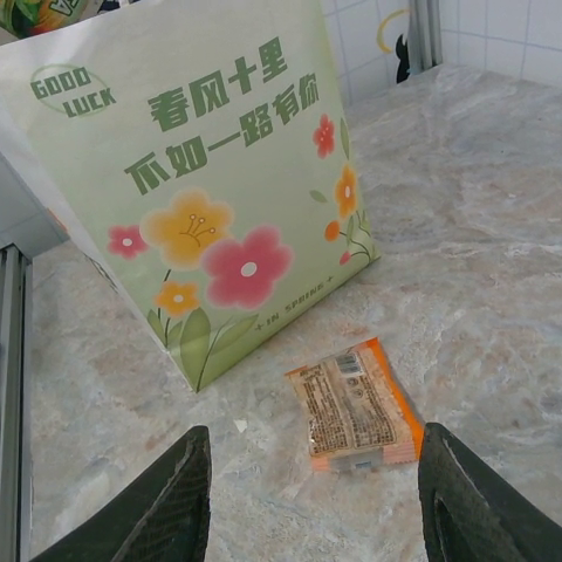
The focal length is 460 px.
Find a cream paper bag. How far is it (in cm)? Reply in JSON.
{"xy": [176, 128], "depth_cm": 25.0}
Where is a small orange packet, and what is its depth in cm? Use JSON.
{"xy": [363, 424], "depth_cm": 28.8}
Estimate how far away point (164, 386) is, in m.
0.387
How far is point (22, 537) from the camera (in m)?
0.321
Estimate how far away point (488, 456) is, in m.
0.277
